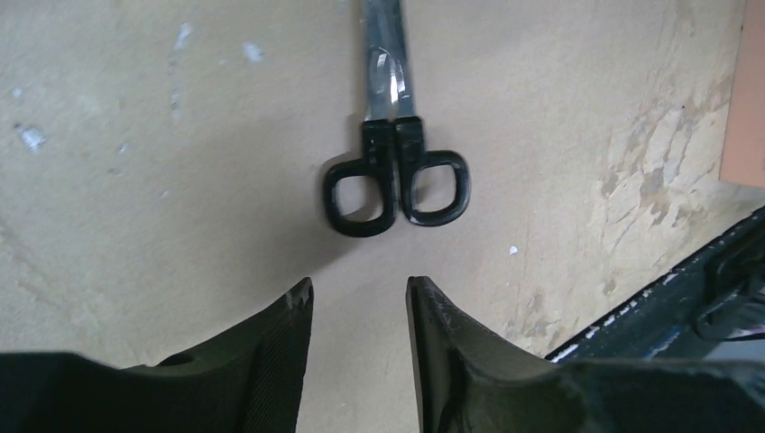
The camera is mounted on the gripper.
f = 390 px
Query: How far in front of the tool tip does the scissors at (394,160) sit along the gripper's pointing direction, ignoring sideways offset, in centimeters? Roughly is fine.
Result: 4cm
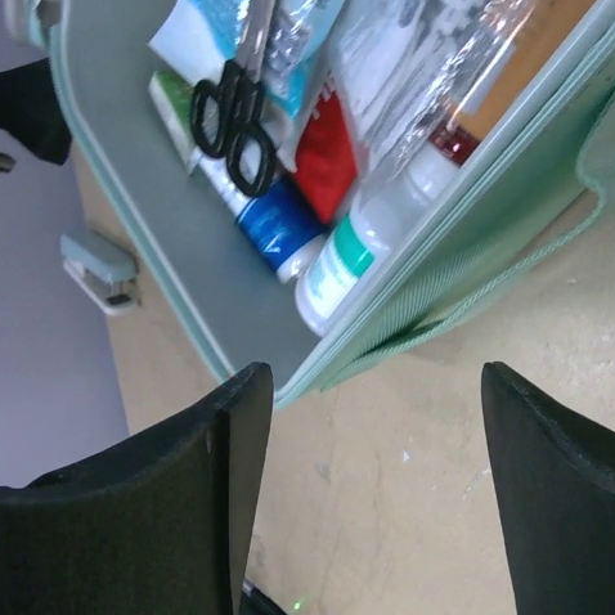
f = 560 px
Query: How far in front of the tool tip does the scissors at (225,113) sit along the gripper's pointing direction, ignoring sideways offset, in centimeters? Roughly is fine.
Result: 14cm
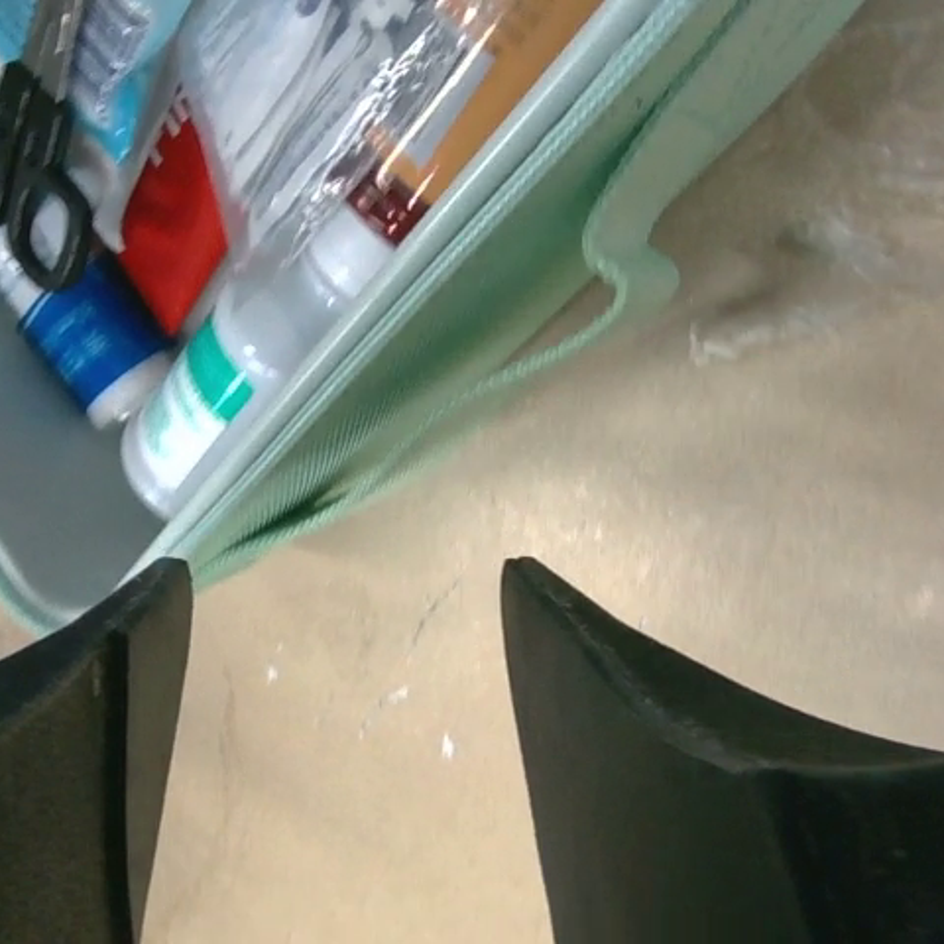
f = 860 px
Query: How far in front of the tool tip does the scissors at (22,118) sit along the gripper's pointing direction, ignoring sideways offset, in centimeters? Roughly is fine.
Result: 13cm
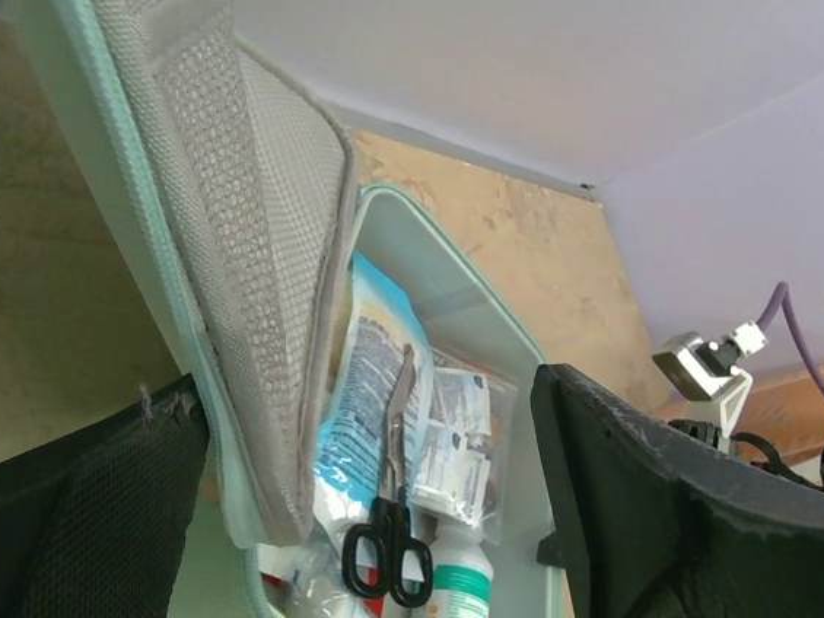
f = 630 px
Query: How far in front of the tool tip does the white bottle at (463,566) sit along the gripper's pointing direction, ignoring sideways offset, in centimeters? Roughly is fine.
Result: 4cm
